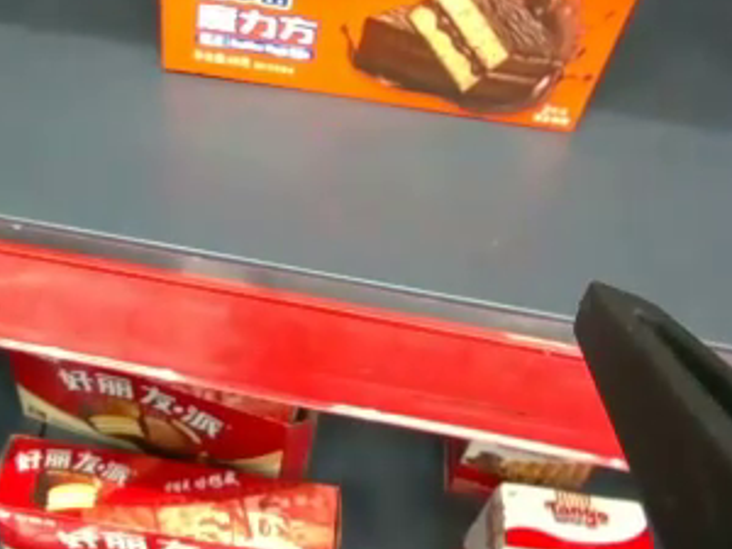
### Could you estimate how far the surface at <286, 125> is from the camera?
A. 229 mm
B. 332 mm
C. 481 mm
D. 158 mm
B

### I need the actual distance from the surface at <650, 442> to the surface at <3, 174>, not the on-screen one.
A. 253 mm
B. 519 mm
A

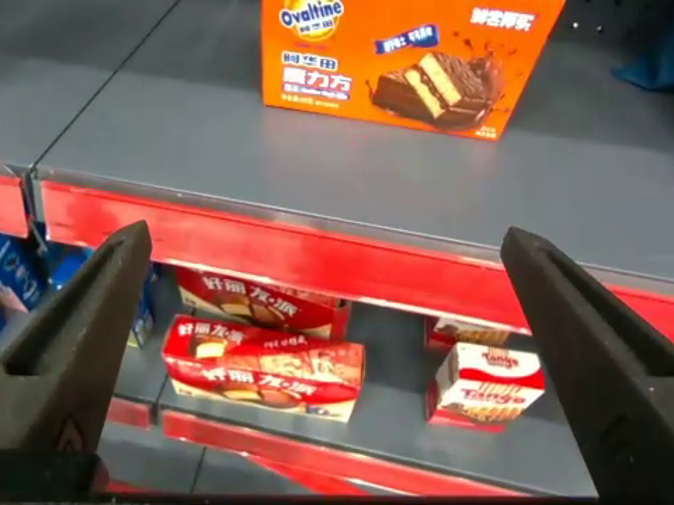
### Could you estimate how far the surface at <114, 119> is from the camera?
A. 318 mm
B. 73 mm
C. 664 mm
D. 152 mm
A

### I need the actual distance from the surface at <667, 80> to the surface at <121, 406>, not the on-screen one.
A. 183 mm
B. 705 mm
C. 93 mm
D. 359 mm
B

